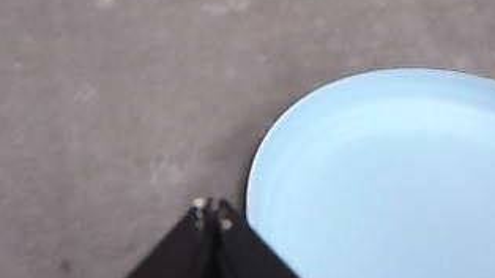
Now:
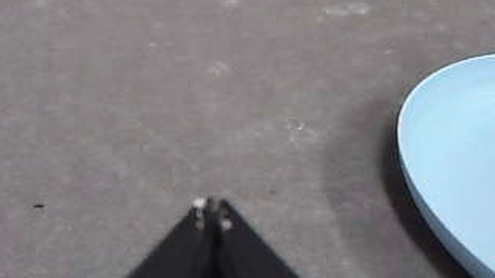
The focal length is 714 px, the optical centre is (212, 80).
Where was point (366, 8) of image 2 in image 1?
[246, 2]
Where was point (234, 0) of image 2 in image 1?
out of view
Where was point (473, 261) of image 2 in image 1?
out of view
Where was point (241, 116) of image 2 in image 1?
[105, 154]
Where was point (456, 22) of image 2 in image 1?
[334, 15]
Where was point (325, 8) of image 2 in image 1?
[204, 4]
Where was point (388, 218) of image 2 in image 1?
hidden
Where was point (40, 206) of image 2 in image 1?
out of view
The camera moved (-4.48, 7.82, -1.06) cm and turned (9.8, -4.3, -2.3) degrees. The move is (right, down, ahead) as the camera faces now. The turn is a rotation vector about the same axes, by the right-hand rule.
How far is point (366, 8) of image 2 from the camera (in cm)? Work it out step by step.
In image 1: (246, 2)
Lens distortion: small
Corrected for the turn = (246, 2) rotated by (-9.8, 4.3, 2.3) degrees = (301, 127)
Disparity in y = 127 − 8 = 119 px
Pixels from centre = 127 − 80 = 47 px
Depth = (focal length × move down − pixels from centre × move ahead) / disparity = (714 × 7.82 − 47 × (-1.06)) / 119 = (5583.48 − (-49.82)) / 119 = 5633.3 / 119 = 47.3 cm
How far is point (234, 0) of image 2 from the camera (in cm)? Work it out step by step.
In image 1: out of view, so can't triangulate
Depth ≈ 47.2 cm
